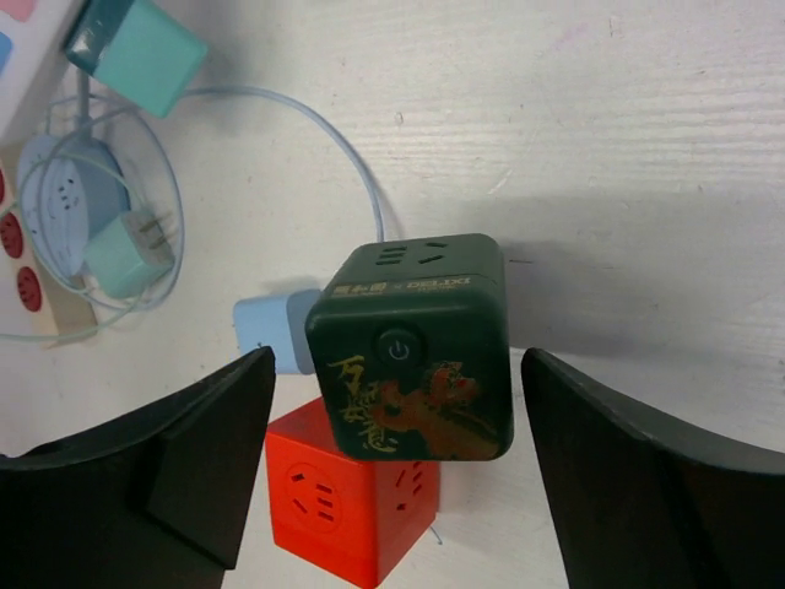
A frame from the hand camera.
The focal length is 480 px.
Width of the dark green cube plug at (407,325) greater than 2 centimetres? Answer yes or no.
Yes.
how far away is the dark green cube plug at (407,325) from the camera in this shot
Roughly 12.6 centimetres from the viewpoint.
